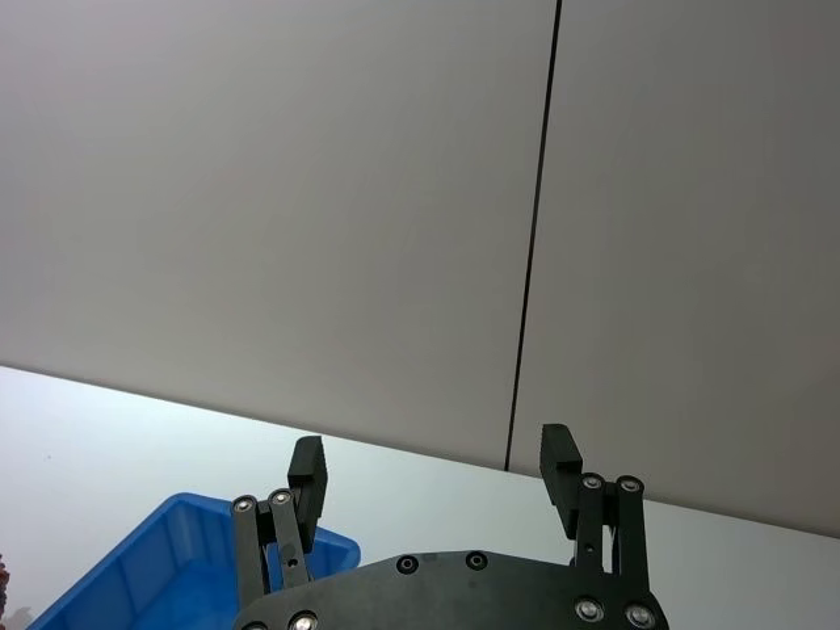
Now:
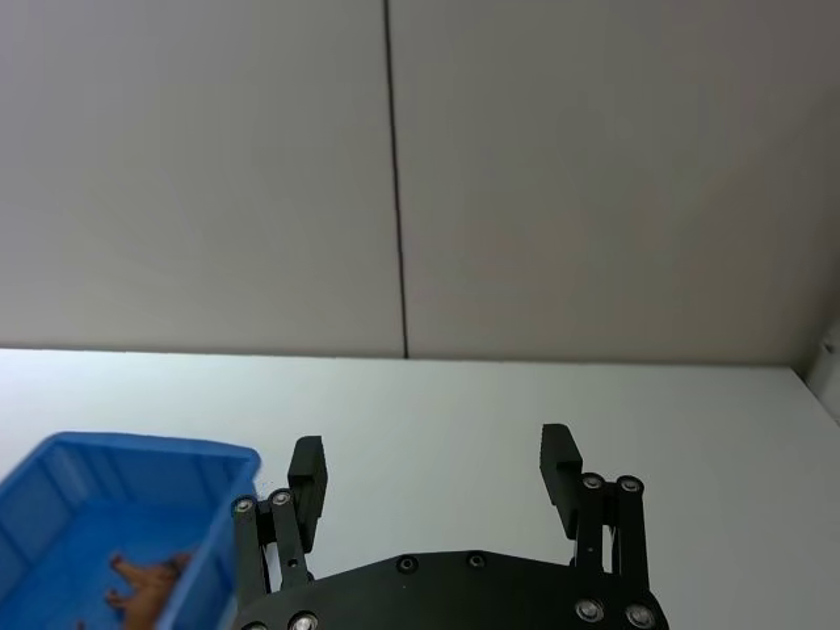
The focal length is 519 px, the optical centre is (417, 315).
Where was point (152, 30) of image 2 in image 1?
[328, 149]
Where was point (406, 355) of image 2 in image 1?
[506, 467]
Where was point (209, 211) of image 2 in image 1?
[342, 303]
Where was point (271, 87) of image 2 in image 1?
[420, 204]
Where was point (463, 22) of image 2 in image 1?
[608, 167]
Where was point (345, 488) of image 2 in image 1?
hidden
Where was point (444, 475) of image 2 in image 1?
hidden
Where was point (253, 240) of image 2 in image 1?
[377, 334]
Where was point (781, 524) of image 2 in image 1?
out of view
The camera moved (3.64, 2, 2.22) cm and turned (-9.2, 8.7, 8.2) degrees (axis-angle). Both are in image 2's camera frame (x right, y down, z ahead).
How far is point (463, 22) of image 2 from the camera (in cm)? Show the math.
Match in image 1: (608, 167)
Lens distortion: small
With the camera's turn undone = (608, 167) rotated by (9.2, -8.7, -8.2) degrees = (503, 59)
Shift in x = 503 - 463 = 40 px
Pixels from centre = 503 - 417 = 86 px
Depth = (focal length · move right - pixels from centre · move ahead) / shift = (519 · 3.64 - 86 · 2.22) / 40 = (1889.16 - 190.92) / 40 = 1698.24 / 40 = 42.5 cm
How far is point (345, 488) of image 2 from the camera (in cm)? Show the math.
Match in image 1: hidden, so can't triangulate
Depth ≈ 44.5 cm
